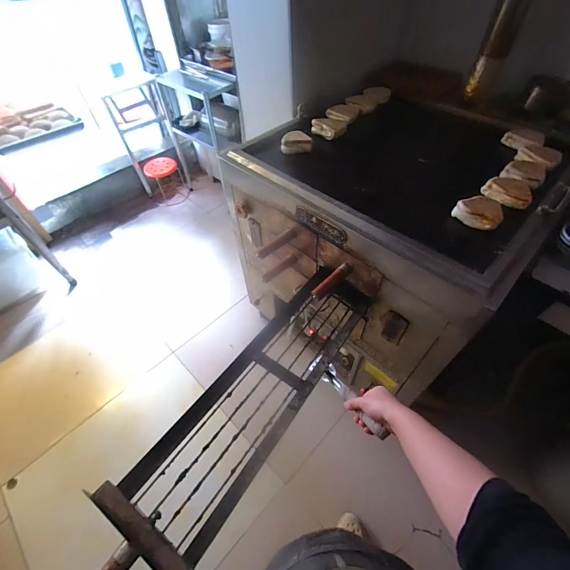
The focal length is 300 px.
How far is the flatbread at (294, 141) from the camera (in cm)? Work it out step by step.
Opposite edges: (280, 143), (312, 143)
Actual size ≈ 10.0 cm
Size in pixels = 312 - 280 = 32 px
Depth = focal length * actual size / size in pixels = 300 * 10.0 / 32 = 93.8 cm
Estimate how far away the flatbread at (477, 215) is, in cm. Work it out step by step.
Opposite edges: (450, 213), (503, 213)
Actual size ≈ 12.0 cm
Size in pixels = 503 - 450 = 53 px
Depth = focal length * actual size / size in pixels = 300 * 12.0 / 53 = 67.9 cm
